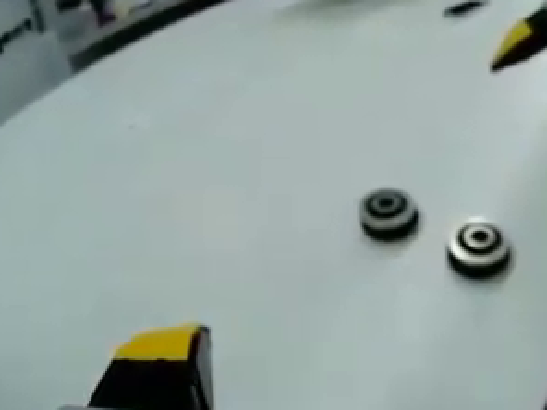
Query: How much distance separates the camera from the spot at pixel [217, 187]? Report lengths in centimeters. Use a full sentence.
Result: Looking through the camera, the spot at pixel [217, 187] is about 39.1 cm away.
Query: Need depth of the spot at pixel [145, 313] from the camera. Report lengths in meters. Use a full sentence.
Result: From the lens, the spot at pixel [145, 313] is about 0.295 m away.
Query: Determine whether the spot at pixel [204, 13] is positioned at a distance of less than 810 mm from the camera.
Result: nope
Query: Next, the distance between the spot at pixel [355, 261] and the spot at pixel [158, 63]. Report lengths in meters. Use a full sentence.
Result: As the crow flies, the spot at pixel [355, 261] to the spot at pixel [158, 63] is 0.716 m.
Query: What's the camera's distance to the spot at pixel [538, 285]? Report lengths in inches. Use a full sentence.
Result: Relative to the camera, the spot at pixel [538, 285] sits at a depth of 8.1 in.
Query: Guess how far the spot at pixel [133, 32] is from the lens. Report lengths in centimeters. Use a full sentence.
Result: The spot at pixel [133, 32] appears at a camera distance of 240.6 cm.
